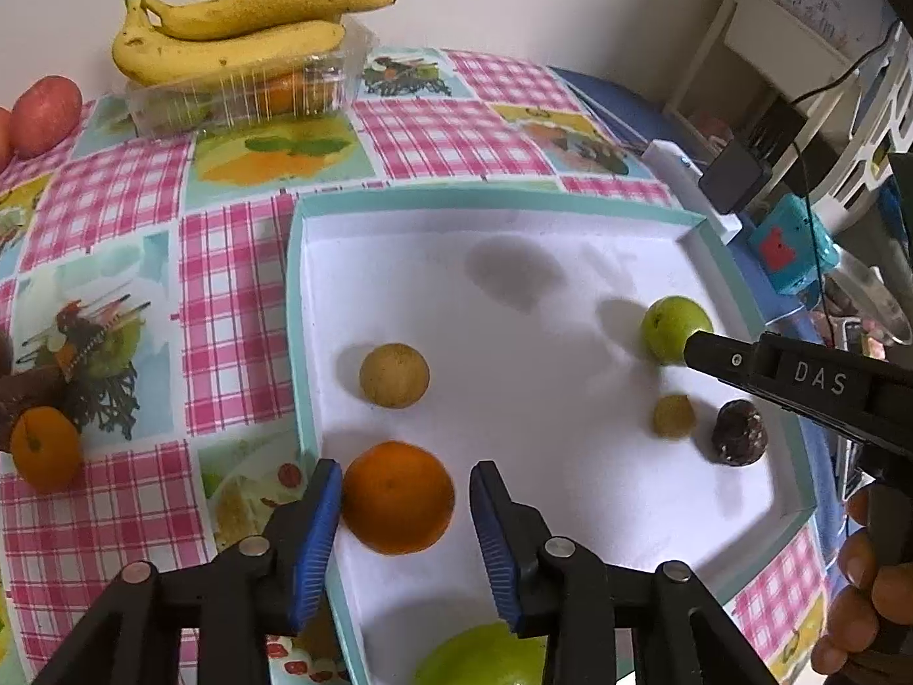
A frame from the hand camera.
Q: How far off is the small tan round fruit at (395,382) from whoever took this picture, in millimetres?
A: 148 millimetres
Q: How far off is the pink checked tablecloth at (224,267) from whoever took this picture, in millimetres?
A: 185 millimetres
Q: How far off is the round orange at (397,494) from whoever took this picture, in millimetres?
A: 111 millimetres
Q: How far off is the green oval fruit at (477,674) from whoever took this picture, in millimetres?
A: 99 millimetres
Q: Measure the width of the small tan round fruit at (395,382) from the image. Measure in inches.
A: 1.1 inches
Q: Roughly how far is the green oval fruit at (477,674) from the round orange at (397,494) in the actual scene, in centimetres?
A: 6.7 centimetres
